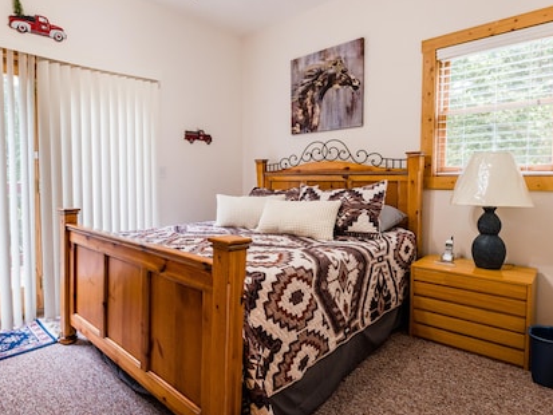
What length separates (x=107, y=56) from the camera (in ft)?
9.53

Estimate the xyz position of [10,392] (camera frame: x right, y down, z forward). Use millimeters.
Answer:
(-1455, 1011, 1744)

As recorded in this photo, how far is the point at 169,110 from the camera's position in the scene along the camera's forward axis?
11.6 feet

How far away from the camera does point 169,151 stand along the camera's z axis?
11.8 ft

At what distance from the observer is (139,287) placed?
1.72 metres

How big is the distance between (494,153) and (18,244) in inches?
135

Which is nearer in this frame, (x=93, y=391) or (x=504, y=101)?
(x=93, y=391)

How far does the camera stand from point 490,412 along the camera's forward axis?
6.42 feet

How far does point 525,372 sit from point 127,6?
4.11 meters

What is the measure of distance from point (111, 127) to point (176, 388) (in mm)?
2370

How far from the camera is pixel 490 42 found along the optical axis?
2.80 m

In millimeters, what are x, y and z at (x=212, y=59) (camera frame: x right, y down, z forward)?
(-773, -1725, 3960)

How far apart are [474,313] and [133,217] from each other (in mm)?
2800

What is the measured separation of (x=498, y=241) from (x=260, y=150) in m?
2.49

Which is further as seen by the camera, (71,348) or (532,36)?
(532,36)

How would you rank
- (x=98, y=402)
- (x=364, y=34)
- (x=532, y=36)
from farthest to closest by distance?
1. (x=364, y=34)
2. (x=532, y=36)
3. (x=98, y=402)

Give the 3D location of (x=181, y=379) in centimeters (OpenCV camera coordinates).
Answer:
(-43, 75, 153)

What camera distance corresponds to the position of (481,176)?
2.55m

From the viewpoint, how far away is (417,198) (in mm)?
3076

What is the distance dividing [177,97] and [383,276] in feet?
8.67

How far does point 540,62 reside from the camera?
269cm

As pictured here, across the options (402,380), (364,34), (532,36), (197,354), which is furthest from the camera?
(364,34)

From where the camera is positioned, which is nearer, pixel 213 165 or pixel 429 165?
pixel 429 165
